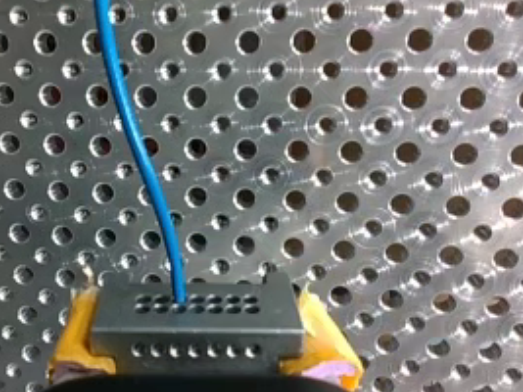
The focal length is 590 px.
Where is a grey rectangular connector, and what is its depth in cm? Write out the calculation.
Position in the image: (228, 334)
Endpoints: (92, 330), (300, 322)
Apparent span = √((300 - 92)² + (330 - 322)²) = 208 px
Real span ≈ 3.9 cm
Depth = focal length × real span / apparent span = 590 × 3.9 / 208 = 11.1 cm
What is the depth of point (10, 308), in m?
0.276
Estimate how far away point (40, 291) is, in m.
0.271
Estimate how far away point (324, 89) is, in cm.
22.1
